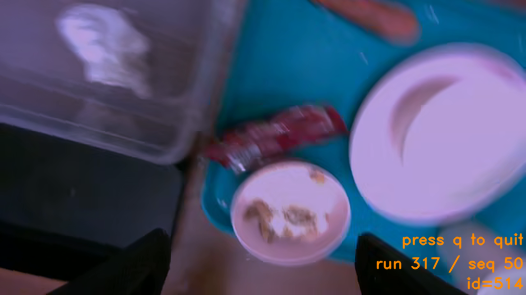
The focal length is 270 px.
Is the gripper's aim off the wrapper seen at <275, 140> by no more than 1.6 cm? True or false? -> false
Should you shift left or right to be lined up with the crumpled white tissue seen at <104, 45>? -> Left!
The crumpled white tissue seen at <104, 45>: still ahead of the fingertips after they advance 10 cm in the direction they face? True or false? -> true
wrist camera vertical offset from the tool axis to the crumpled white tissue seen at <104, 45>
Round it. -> 5 cm up in the tool frame.
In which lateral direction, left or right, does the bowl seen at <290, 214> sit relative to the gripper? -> Right!
